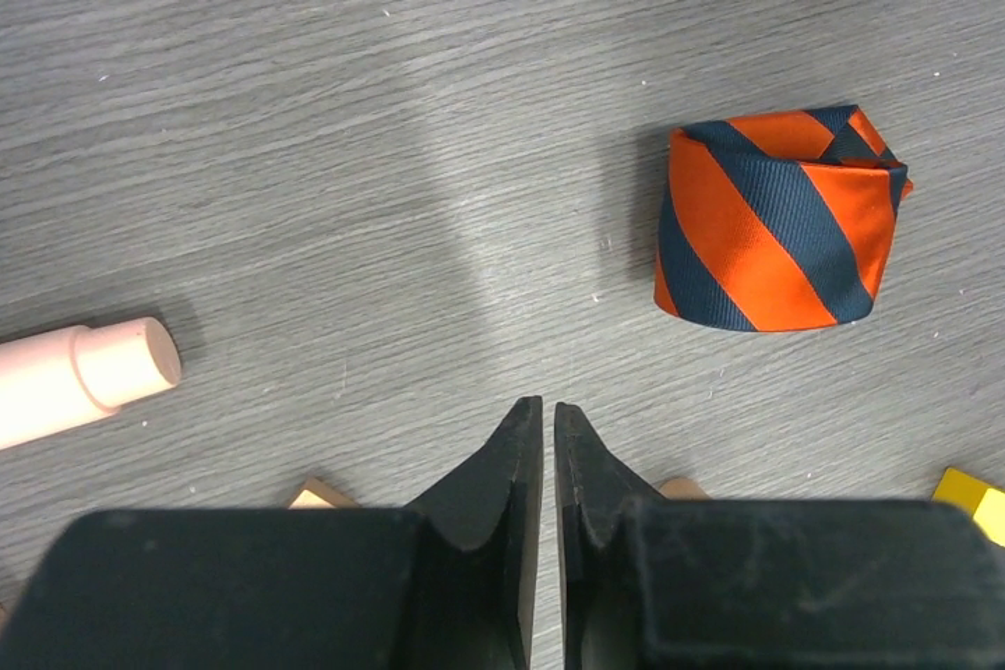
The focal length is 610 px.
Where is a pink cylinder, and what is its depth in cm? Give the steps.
Position in the image: (48, 383)
Opposite edges: (48, 332), (76, 426)
Size in the image = √((76 − 48)² + (426 − 332)²) = 98 px
Actual size ≈ 3.0 cm
Depth = focal length × actual size ÷ size in the image = 610 × 3.0 ÷ 98 = 18.7 cm
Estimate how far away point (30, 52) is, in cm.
18.6
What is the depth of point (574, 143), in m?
0.232
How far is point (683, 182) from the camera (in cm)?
20.5
